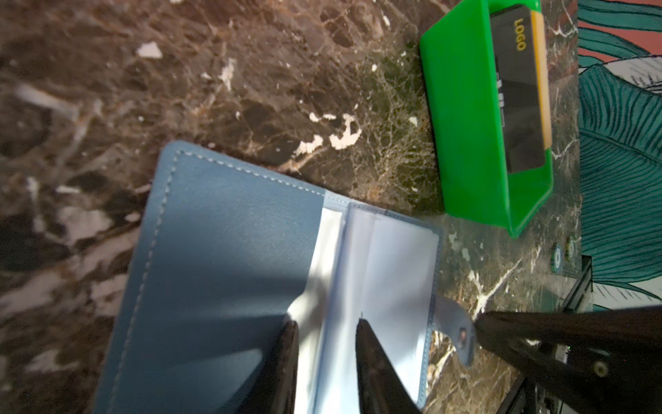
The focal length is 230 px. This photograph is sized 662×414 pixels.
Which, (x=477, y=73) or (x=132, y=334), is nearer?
(x=132, y=334)

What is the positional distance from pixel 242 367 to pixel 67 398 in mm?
46

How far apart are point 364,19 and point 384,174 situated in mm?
76

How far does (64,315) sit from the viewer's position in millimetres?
62

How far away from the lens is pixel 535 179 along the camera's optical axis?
174 mm

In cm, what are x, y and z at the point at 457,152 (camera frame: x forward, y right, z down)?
(14.4, 8.3, -2.7)

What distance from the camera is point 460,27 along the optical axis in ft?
0.397

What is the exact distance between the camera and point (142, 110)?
0.071 metres

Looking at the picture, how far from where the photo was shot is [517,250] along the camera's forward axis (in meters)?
0.251

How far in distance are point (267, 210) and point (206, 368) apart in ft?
0.173

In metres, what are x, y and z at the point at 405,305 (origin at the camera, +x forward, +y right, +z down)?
(0.136, 0.048, 0.058)

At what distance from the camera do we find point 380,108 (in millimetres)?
129

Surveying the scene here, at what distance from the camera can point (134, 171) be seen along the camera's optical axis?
7.0cm

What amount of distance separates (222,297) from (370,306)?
0.244 ft

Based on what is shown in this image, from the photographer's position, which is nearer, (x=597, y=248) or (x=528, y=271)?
(x=528, y=271)

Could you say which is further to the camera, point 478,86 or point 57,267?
point 478,86

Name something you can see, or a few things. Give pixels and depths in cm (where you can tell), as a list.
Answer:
- green tray (462,125): 13.6 cm
- tan card (545,90)
- card holder (221,250): 7.8 cm
- black card (516,90): 13.8 cm

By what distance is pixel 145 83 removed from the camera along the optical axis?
2.80 inches
